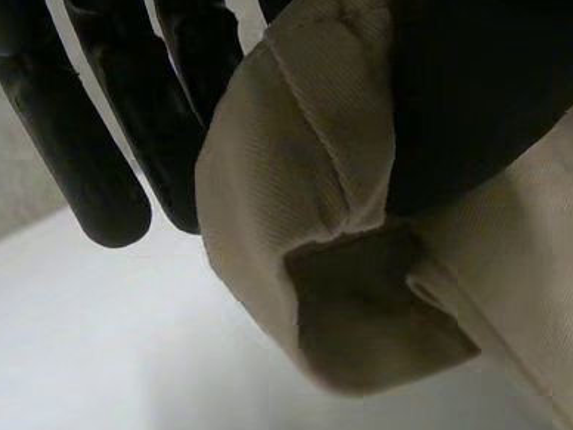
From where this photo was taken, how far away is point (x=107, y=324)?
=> Somewhere near 36 cm.
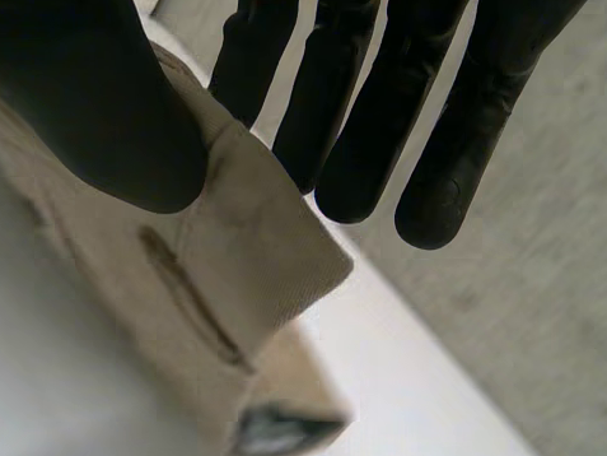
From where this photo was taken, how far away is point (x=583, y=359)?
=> Somewhere near 62 cm.
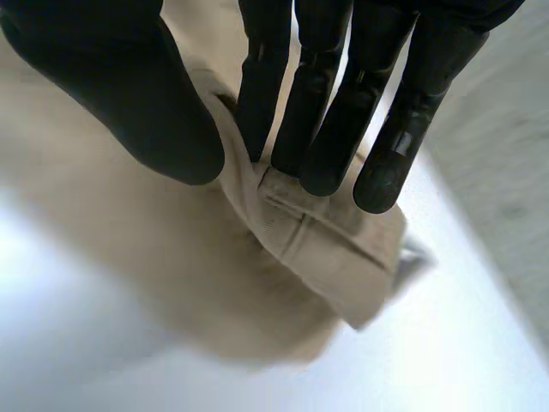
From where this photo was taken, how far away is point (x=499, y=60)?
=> Somewhere near 45 cm.
